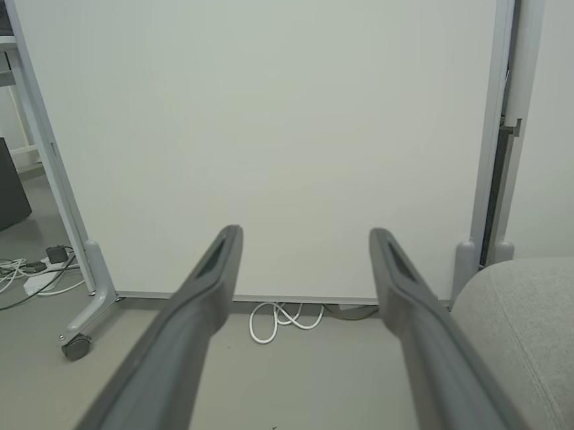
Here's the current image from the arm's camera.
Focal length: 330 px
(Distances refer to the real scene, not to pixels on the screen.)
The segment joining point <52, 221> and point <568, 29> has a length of 2305 mm.
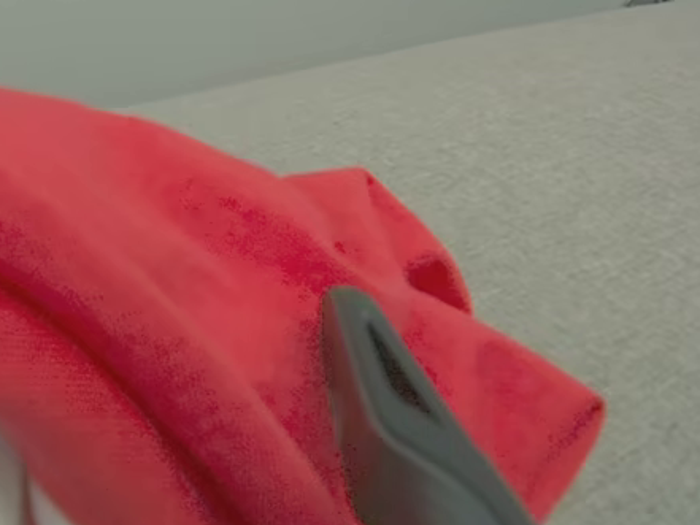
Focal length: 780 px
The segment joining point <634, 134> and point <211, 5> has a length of 437 mm.
